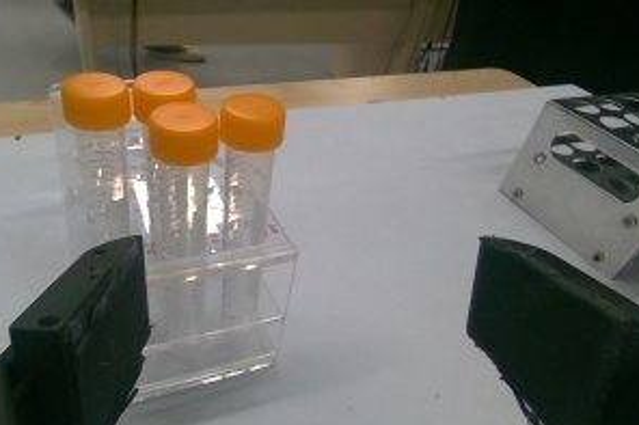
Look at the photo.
Question: 0.3 in of clearance, enough for the orange cap located at 93,91? Format: JSON
Answer: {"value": false}

Question: Range to the orange cap located at 93,91 (inches)? Format: JSON
Answer: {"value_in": 5.7}

